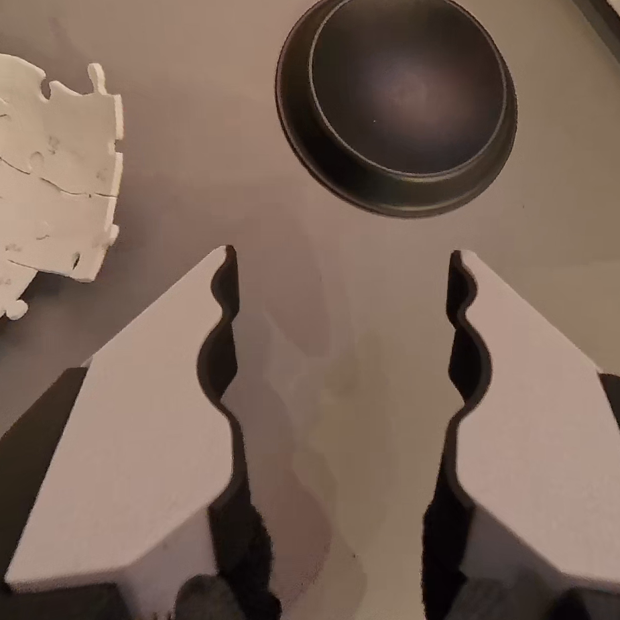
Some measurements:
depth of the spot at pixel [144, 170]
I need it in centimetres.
18.2
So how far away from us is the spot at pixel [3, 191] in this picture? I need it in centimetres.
17.1
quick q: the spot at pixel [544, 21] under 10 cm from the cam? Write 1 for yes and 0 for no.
0
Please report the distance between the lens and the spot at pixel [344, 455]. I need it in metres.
0.176
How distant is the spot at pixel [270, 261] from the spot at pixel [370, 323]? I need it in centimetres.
4.0
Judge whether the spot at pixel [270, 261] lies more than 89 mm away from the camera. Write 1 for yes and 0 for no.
1
